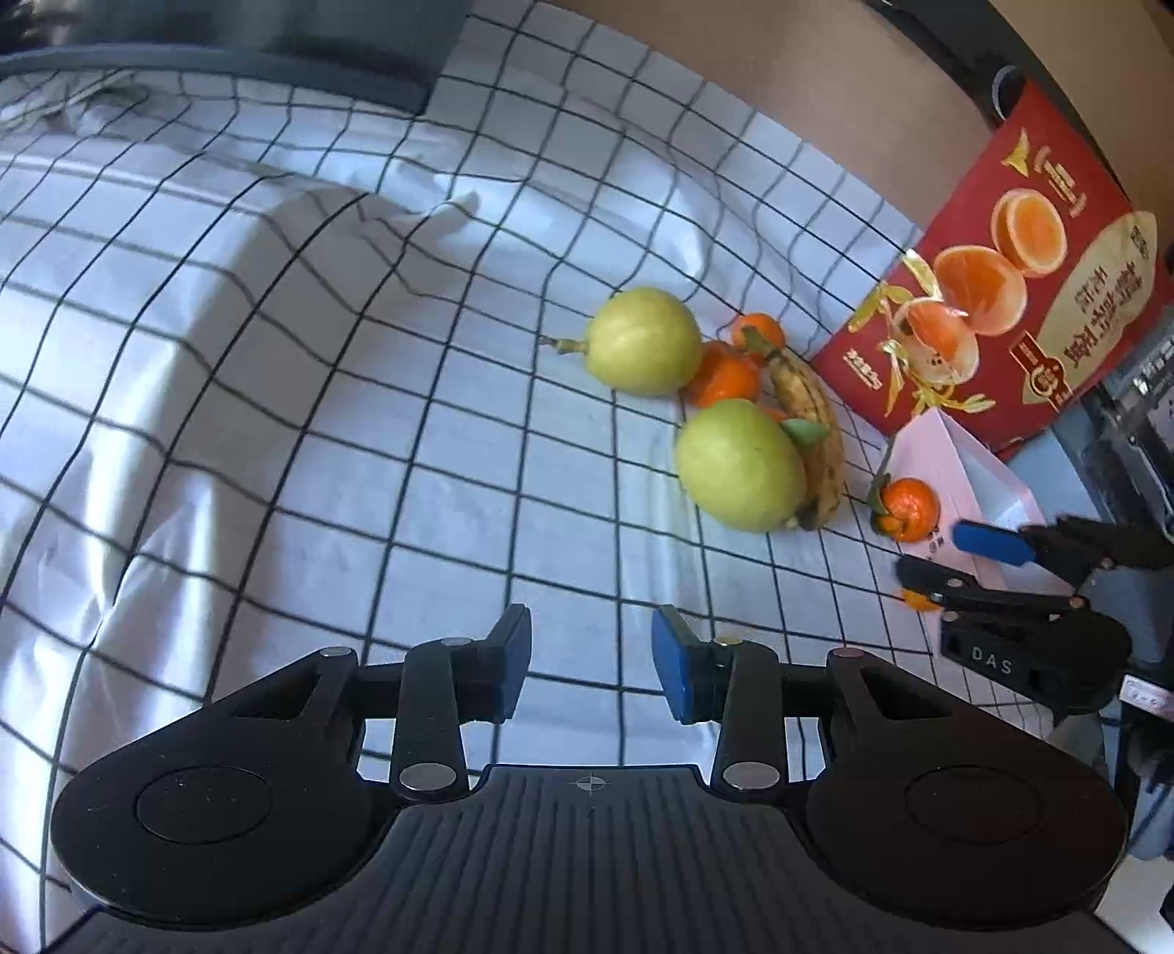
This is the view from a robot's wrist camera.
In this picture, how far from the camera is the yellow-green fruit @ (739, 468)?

around 24.0 cm

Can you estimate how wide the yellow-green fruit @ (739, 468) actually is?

around 6.7 cm

